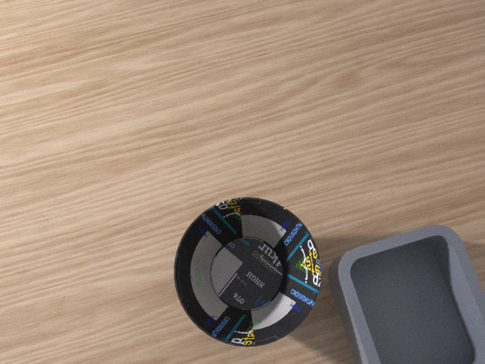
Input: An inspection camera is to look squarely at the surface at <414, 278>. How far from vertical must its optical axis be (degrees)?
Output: about 0°
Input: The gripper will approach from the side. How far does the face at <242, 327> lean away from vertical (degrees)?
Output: about 28°
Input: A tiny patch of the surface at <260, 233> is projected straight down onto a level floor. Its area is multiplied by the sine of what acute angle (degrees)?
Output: about 29°
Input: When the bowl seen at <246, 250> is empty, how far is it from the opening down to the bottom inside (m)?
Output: about 0.04 metres
